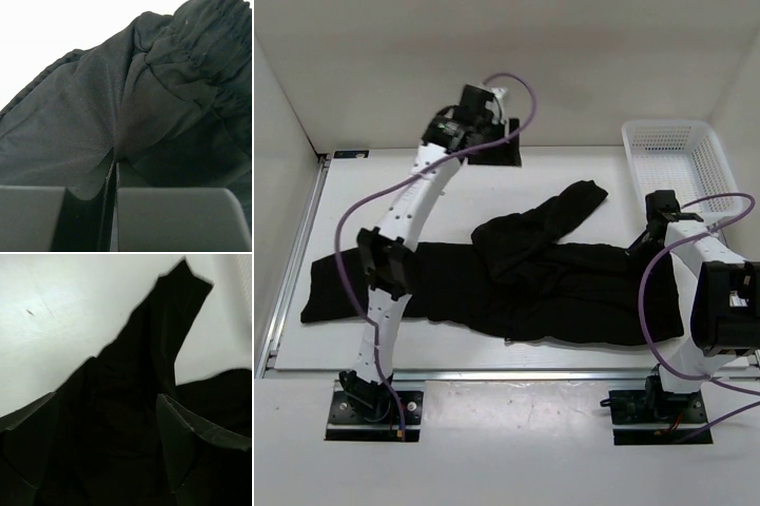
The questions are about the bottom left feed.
What forward advance puts the fingertips level with the leg hem @ (185, 276)?
[a] 0.60 m
[b] 2.28 m
[c] 0.30 m
[d] 1.17 m

[c]

Relative to my gripper, is the leg hem @ (185, 276) on the left or the right?
[a] right
[b] left

[a]

